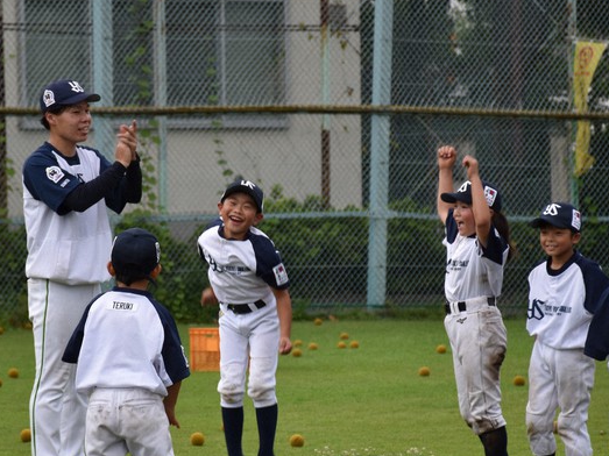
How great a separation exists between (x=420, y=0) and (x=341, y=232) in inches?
143

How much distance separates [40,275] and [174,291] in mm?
20707

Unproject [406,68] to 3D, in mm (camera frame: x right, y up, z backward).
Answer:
(1453, 2270, -39498)

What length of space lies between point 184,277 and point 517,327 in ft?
15.4

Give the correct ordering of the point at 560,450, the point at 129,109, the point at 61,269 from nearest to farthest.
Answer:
the point at 61,269, the point at 560,450, the point at 129,109

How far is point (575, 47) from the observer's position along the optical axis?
40.3 metres

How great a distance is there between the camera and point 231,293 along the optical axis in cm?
1793

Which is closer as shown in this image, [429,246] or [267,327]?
[267,327]

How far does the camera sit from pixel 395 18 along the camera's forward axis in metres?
39.6

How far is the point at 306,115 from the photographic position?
39.1 m

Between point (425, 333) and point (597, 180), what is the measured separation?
17.9 ft

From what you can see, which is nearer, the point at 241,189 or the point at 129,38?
the point at 241,189

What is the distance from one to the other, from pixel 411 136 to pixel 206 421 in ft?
54.4

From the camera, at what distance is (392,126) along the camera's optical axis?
39.1 m

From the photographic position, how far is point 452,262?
1741cm

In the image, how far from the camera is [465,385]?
17104 millimetres

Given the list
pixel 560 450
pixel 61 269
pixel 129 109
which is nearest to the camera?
pixel 61 269

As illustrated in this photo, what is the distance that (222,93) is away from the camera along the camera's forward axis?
131 ft

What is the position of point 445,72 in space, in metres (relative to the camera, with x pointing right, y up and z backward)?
(2.01, 2.22, -39.76)

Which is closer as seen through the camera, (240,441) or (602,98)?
(240,441)

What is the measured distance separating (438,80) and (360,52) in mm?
1427

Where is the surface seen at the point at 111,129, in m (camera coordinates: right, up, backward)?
(-2.60, 1.32, -37.38)

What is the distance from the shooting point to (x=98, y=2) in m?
37.1
